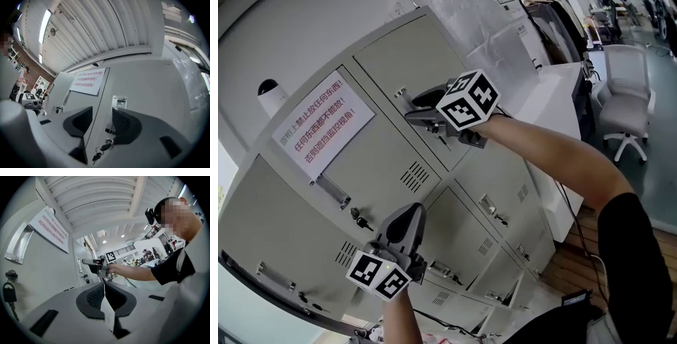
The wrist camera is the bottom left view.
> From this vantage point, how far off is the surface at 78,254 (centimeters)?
Somewhere near 34.3 centimeters.
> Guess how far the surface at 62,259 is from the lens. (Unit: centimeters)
The depth is 17.1 centimeters.
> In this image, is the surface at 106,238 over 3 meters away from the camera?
Yep
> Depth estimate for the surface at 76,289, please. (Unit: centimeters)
The depth is 7.0 centimeters.
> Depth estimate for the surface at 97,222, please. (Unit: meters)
Close to 1.140 meters.
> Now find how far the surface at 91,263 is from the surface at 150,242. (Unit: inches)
Just about 282.3 inches.
